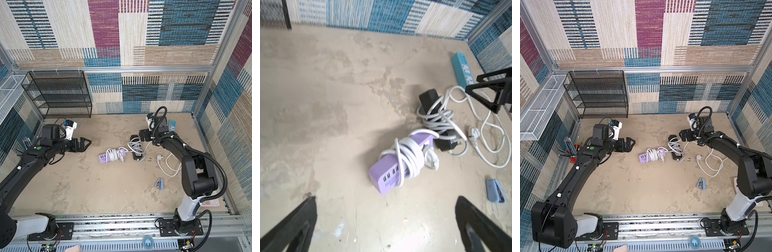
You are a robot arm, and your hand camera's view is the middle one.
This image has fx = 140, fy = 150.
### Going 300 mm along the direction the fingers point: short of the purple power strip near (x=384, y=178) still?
no

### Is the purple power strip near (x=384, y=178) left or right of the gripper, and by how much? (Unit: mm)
5 mm left

